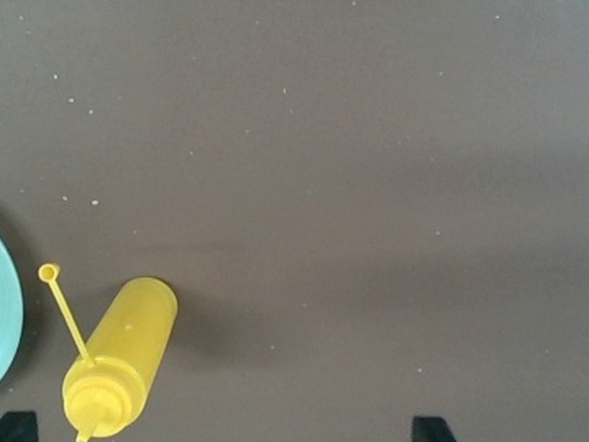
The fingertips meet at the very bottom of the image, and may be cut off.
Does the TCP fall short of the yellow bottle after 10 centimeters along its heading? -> Yes
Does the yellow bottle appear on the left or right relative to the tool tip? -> Left
